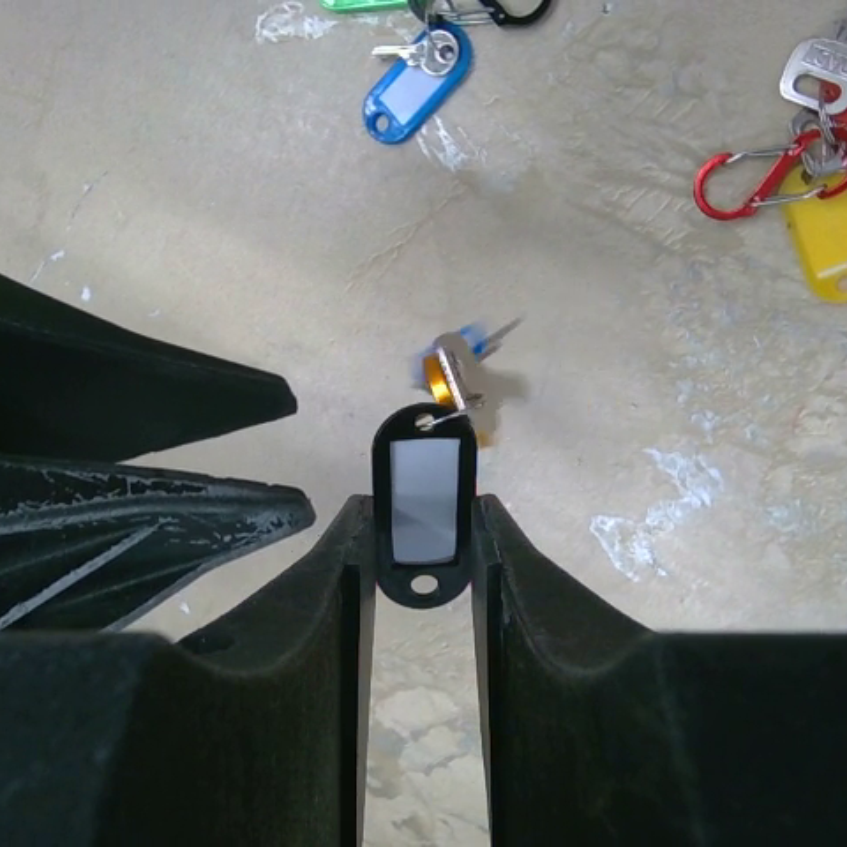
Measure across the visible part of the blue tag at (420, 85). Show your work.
Physical size ≈ 2.3 cm
Edges: (396, 62), (440, 105)
Apparent size = √((440 − 396)² + (105 − 62)²) = 62 px
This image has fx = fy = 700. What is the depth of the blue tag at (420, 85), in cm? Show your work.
Distance = focal length × physical size ÷ apparent size = 700 × 2.3 ÷ 62 = 26.0 cm
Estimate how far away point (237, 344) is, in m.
0.310
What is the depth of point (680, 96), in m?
0.236
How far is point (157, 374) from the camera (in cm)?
16.3
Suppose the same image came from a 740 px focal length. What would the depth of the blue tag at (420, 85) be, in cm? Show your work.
Distance = focal length × physical size ÷ apparent size = 740 × 2.3 ÷ 62 = 27.5 cm
